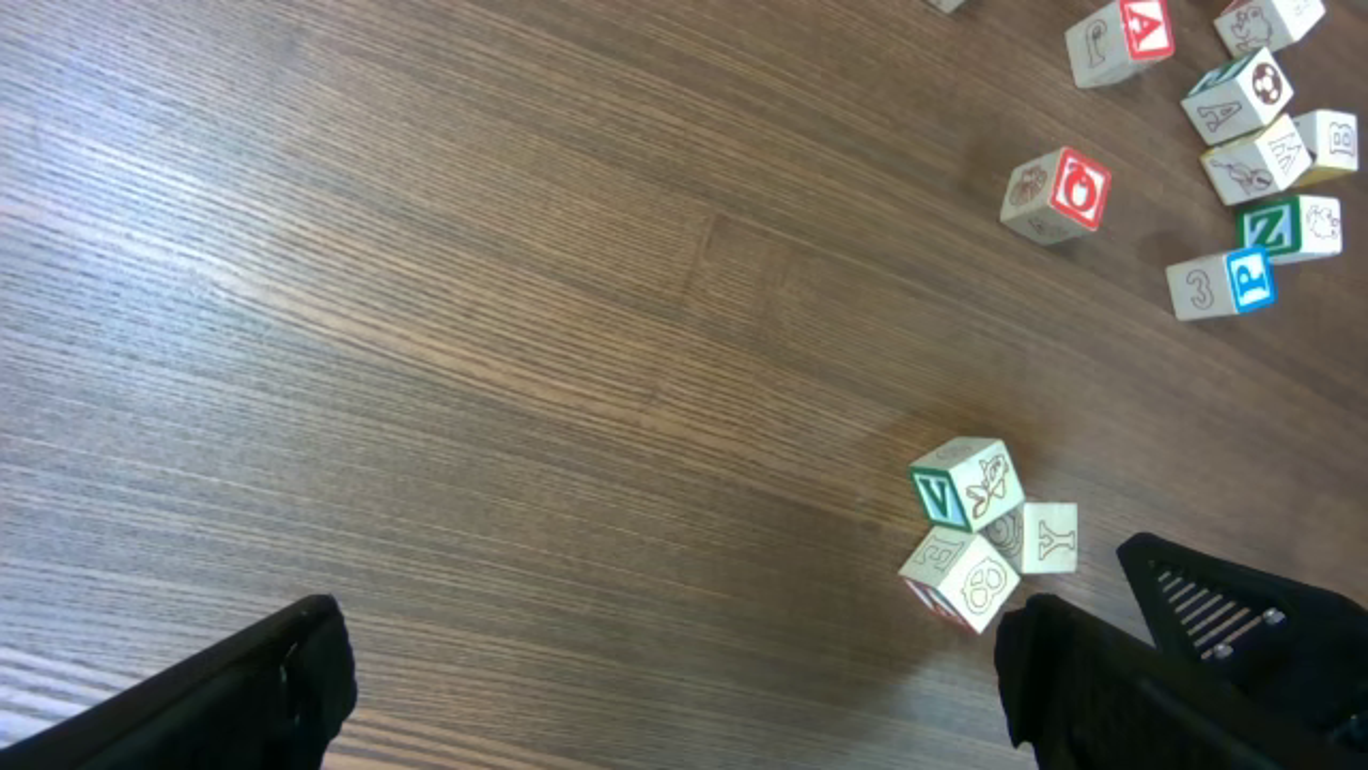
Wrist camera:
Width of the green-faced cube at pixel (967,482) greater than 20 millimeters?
yes
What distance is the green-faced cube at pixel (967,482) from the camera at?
28.3 centimeters
